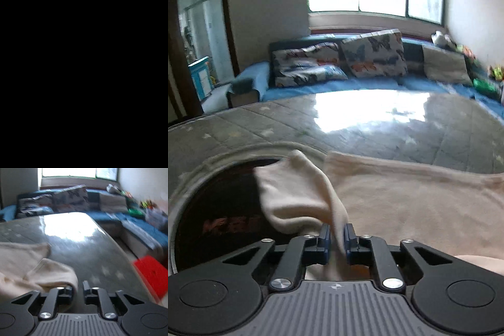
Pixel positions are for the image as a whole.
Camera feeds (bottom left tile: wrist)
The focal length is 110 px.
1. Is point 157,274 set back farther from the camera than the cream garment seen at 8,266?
yes
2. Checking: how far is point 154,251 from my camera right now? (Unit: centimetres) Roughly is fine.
107 centimetres
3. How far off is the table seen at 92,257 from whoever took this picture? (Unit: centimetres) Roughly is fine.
29 centimetres
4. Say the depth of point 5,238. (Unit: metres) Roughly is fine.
0.34 metres
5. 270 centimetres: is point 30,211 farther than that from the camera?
no
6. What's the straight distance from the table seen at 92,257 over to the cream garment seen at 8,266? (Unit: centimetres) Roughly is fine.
22 centimetres
